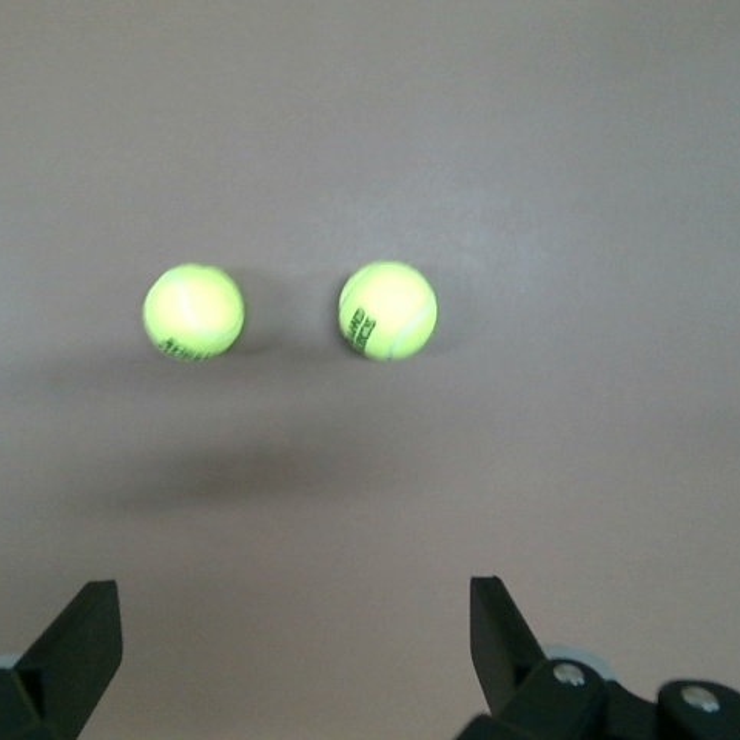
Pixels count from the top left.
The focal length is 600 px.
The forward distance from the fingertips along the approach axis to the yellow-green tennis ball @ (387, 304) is 24.6 cm.
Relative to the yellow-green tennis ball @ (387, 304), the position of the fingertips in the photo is lower.
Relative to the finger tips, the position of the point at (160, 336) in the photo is higher.
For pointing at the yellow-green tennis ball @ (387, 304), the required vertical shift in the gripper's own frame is up.
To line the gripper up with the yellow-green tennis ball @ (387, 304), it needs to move 4.8 cm to the right.
